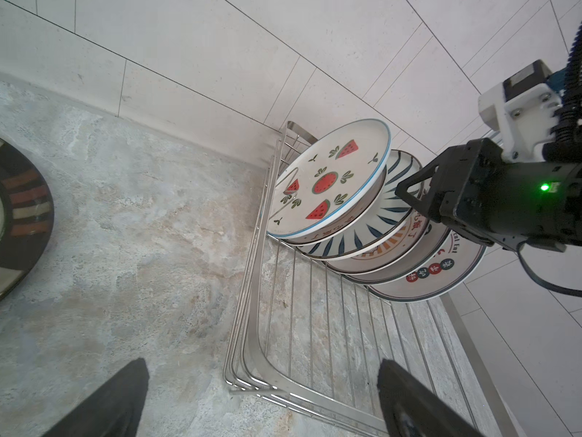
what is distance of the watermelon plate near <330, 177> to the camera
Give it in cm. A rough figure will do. Approximately 34 cm.
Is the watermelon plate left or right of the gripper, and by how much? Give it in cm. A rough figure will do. Right 10 cm.
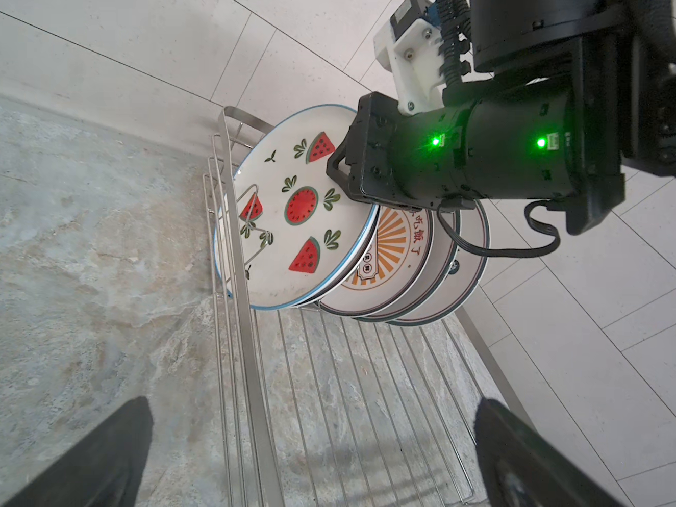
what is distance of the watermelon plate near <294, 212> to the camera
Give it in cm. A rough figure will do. Approximately 34 cm.
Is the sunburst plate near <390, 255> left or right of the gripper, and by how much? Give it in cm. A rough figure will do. Right 9 cm.
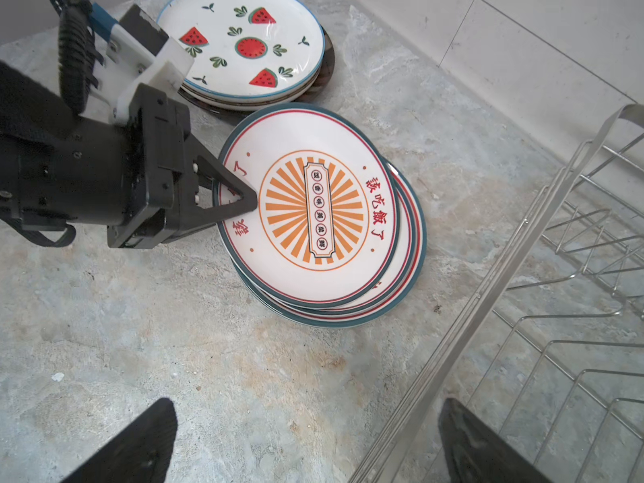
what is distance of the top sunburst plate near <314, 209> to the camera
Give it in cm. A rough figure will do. Approximately 26 cm.
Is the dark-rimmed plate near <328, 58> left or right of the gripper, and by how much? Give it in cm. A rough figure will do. Right 4 cm.
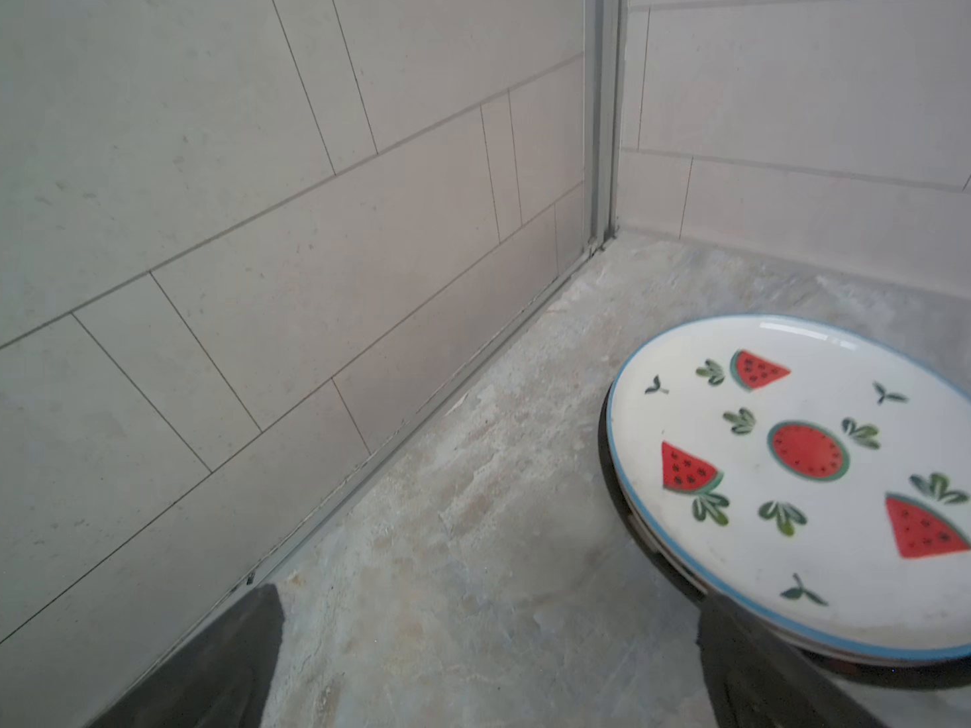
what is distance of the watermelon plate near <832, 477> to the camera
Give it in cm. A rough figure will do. Approximately 24 cm.
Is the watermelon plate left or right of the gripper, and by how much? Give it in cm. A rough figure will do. Right 19 cm.
